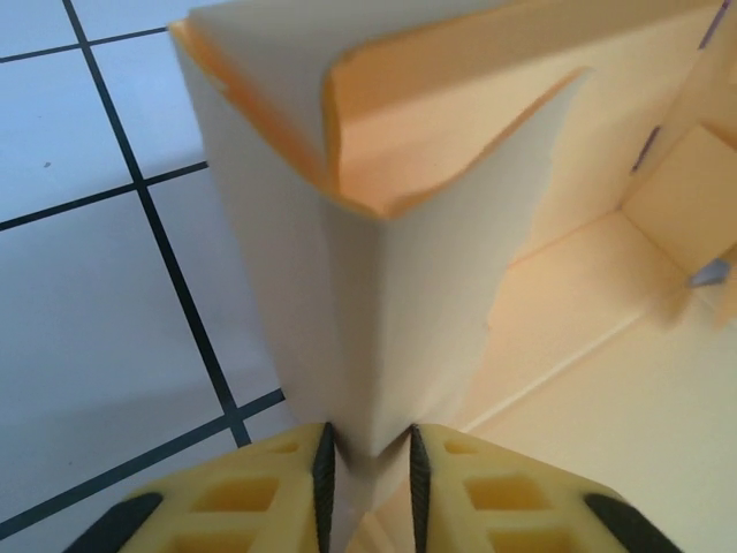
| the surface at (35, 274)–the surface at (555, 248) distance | 18.3 cm |
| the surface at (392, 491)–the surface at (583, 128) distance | 11.3 cm |
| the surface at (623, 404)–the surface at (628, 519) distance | 9.5 cm |
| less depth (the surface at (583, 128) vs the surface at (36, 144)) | The surface at (583, 128) |
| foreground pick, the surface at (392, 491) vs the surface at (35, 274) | The surface at (392, 491) |
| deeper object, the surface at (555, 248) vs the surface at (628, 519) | The surface at (555, 248) |
